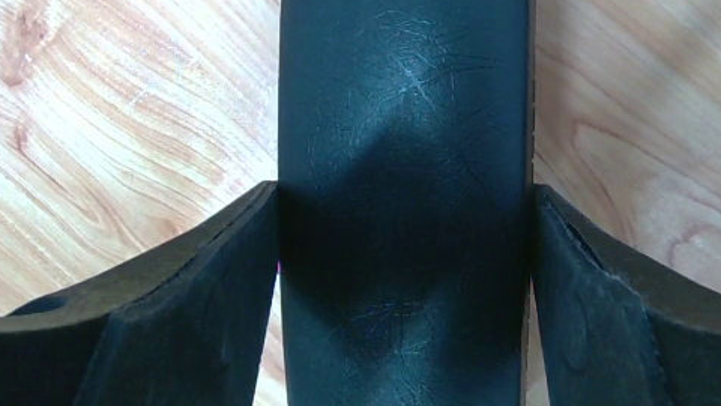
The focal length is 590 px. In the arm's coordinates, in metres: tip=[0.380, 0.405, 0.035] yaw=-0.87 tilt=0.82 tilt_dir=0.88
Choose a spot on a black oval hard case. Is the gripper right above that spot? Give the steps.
Black oval hard case: pixel (407, 66)
Going straight down, the gripper lands at: (405, 199)
Gap right in the image: about 0.006 m
Gap up in the image: about 0.033 m
Image right, in the arm's axes = (cos(yaw), sin(yaw)) = (cos(-0.87), sin(-0.87)) = (0.645, -0.764)
Image up, in the arm's axes = (-sin(yaw), cos(yaw)) = (0.764, 0.645)
Move = gap right * image right + gap up * image up = 0.006 * (0.645, -0.764) + 0.033 * (0.764, 0.645) = (0.029, 0.017) m
New position = tip + move = (0.380, 0.405) + (0.029, 0.017) = (0.409, 0.422) m
Distance to move = sqrt(0.029^2 + 0.017^2) = 0.034 m
Lined up (within 0.02 m)? 0.034 >= 0.02, so no
